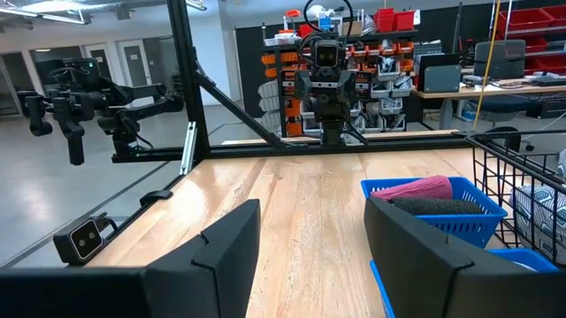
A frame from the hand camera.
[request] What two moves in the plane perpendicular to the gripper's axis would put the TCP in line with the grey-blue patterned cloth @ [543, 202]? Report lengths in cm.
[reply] 24.4 cm to the right, 8.2 cm down
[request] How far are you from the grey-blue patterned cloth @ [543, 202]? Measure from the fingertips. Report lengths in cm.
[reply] 30.0 cm
